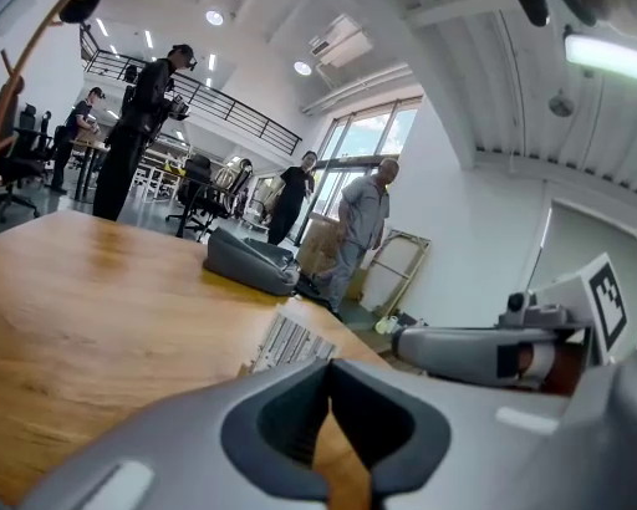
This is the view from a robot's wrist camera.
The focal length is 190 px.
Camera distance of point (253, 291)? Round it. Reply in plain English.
Maybe 0.5 meters.
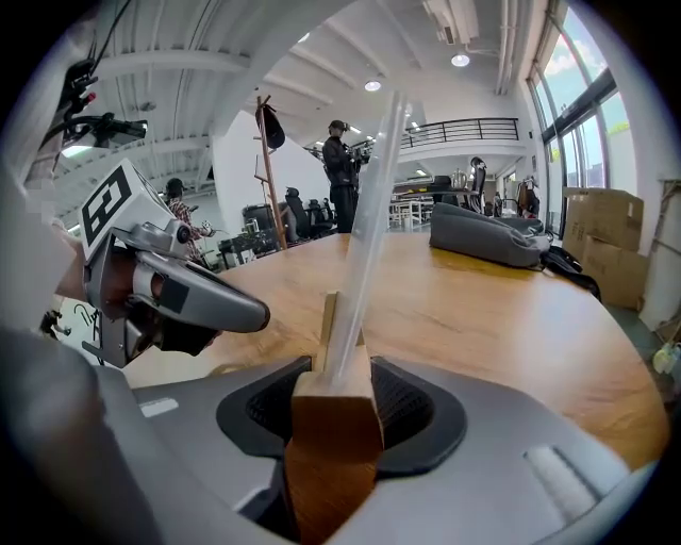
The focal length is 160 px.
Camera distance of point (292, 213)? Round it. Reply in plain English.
Maybe 2.4 meters.
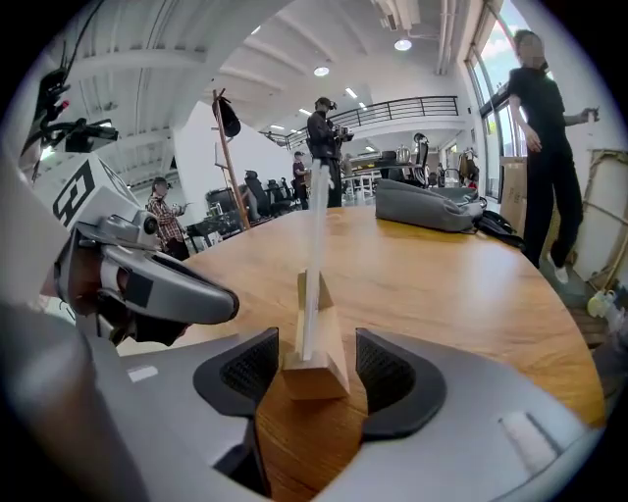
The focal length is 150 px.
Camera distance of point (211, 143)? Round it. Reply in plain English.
Maybe 2.3 meters.
